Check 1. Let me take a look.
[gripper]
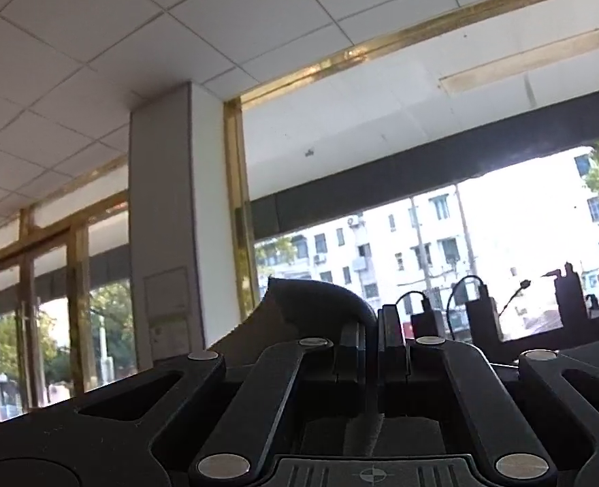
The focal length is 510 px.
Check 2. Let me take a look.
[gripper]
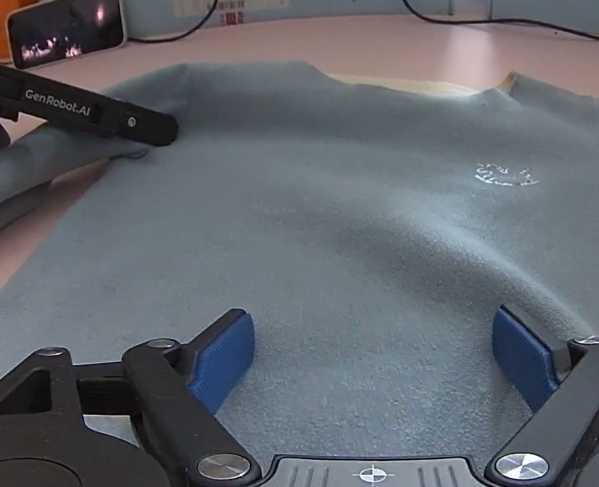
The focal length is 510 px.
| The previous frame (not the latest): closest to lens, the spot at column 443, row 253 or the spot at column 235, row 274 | the spot at column 235, row 274 |
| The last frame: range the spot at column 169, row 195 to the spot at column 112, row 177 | 4 cm |
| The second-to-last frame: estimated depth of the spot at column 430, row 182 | 392 cm |
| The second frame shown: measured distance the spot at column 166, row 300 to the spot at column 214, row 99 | 14 cm |
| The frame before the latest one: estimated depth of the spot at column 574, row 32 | 267 cm |
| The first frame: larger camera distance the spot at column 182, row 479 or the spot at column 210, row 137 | the spot at column 210, row 137 |
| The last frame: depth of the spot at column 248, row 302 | 18 cm |
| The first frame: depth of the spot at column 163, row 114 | 278 cm |
